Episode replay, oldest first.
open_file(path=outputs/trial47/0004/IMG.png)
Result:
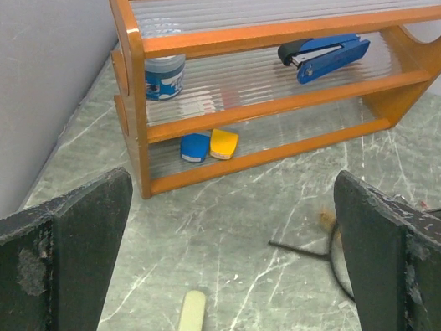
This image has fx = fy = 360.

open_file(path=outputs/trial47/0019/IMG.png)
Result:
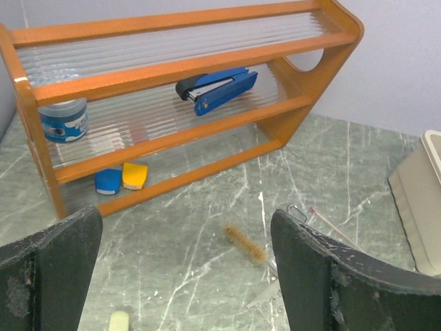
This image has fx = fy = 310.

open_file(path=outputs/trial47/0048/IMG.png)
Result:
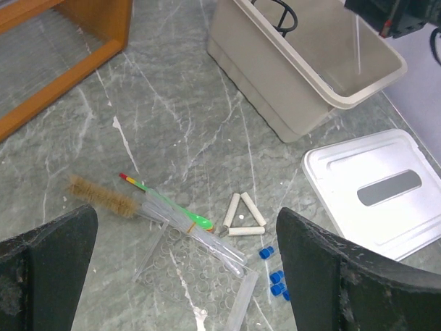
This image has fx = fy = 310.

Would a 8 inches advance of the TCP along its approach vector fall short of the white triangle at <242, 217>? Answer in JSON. {"answer": false}
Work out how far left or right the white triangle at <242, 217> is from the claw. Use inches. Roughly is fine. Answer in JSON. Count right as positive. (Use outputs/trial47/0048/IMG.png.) {"right_in": 3}
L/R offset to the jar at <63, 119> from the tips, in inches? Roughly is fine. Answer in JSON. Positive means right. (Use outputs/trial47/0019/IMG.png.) {"right_in": -6}
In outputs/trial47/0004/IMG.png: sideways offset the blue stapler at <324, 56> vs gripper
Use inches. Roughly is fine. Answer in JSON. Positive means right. {"right_in": 5}
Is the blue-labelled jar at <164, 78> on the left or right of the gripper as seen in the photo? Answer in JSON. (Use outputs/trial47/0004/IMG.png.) {"answer": "left"}
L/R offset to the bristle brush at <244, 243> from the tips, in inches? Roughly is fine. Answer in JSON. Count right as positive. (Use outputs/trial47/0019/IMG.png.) {"right_in": 3}
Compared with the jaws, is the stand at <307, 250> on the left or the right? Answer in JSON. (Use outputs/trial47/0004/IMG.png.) {"answer": "right"}
